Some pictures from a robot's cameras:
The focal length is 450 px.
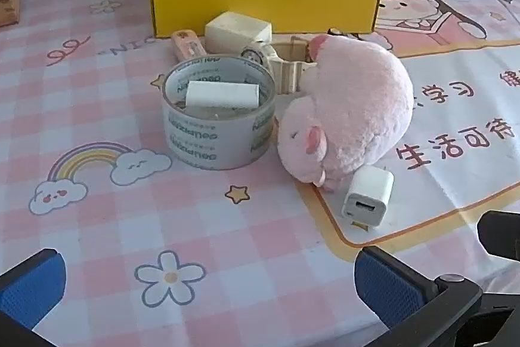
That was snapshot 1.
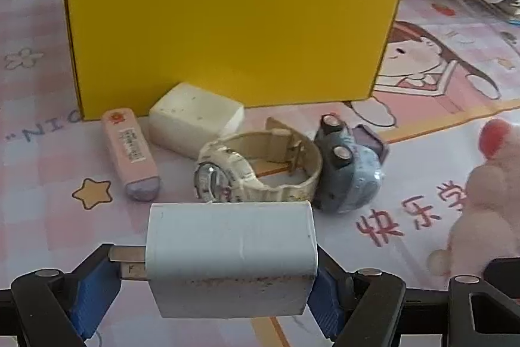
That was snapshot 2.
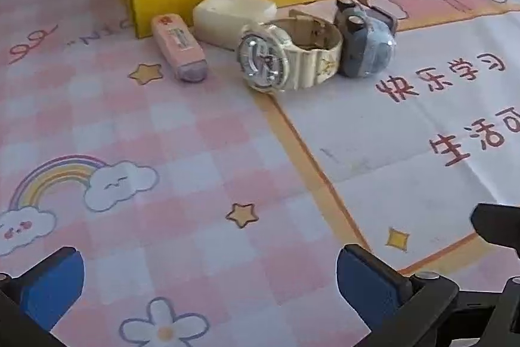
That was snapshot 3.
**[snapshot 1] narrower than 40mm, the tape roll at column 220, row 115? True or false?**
False.

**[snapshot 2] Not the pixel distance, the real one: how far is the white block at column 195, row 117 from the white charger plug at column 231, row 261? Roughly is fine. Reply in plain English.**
I get 178mm.

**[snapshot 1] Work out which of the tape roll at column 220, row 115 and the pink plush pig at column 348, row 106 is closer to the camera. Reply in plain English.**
the pink plush pig

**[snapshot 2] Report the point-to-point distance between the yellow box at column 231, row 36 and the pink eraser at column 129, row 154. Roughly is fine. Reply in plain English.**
That's roughly 104mm.

